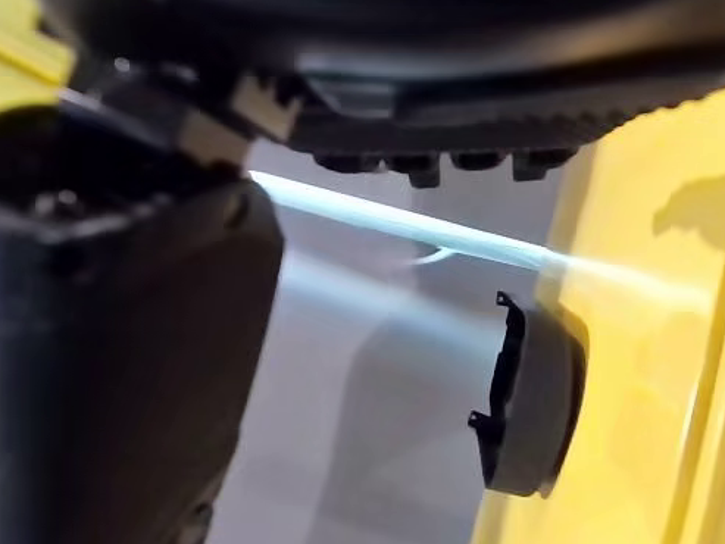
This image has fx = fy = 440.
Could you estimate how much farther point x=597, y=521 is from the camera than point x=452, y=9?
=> I'd say 0.16 meters.
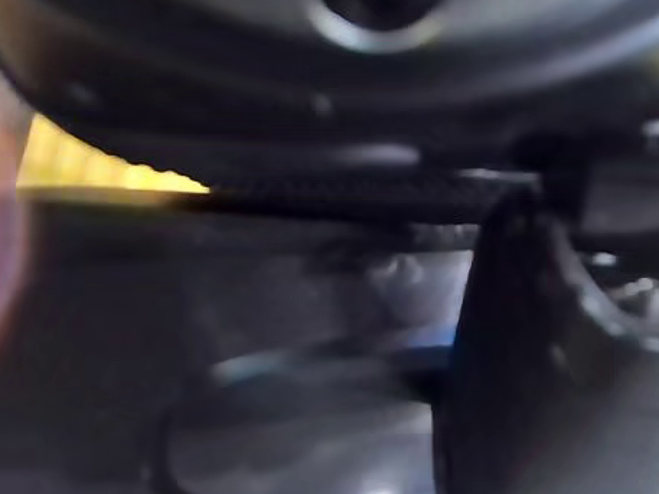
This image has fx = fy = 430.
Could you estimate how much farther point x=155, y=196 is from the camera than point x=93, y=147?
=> I'd say 0.11 meters.
